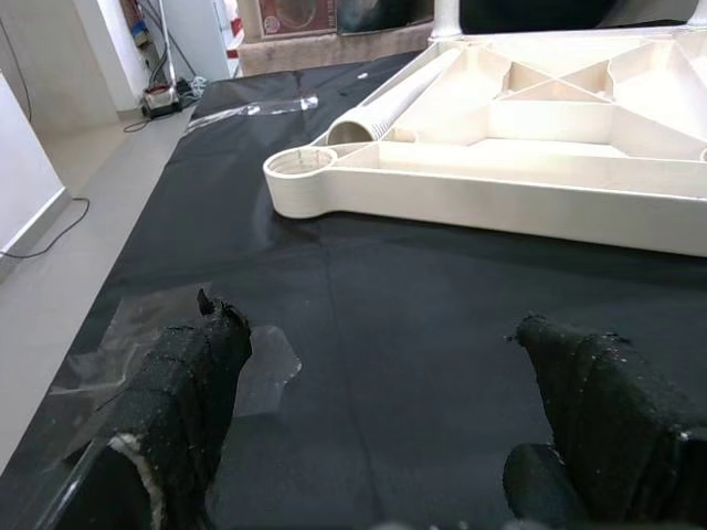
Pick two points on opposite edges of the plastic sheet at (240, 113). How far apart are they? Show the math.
Physical size ≈ 16.4 cm
Endpoints: (189, 124), (317, 98)
Size in the image = sqrt((317 - 189)^2 + (124 - 98)^2) = 131 px
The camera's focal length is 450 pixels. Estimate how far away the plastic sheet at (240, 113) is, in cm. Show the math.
Depth = focal length * physical size / size in the image = 450 * 16.4 / 131 = 56.3 cm
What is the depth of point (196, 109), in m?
0.607
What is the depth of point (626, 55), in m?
0.452
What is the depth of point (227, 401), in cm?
8.9
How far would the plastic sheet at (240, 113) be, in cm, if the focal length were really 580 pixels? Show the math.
Depth = focal length * physical size / size in the image = 580 * 16.4 / 131 = 72.6 cm
